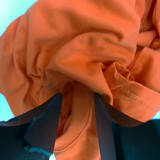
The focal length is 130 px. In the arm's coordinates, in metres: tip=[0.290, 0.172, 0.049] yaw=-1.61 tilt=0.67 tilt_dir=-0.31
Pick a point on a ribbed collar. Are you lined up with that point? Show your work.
Ribbed collar: at (82, 100)
Spot straight below the gripper: (77, 96)
Error right in the image: about 0.004 m
Error up in the image: about -0.001 m
Image right, in the arm's axes = (cos(yaw), sin(yaw)) = (cos(-1.61), sin(-1.61)) = (-0.039, -0.999)
Image up, in the arm's axes = (-sin(yaw), cos(yaw)) = (0.999, -0.039)
Move = error right * image right + error up * image up = 0.004 * (-0.039, -0.999) + (-0.001) * (0.999, -0.039) = (-0.001, -0.004) m
Goal = tip + move = (0.290, 0.172) + (-0.001, -0.004) = (0.289, 0.168) m
Length of the move = sqrt((-0.001)^2 + (-0.004)^2) = 0.004 m
Lined up (within 0.02 m)? 0.004 < 0.02, so yes
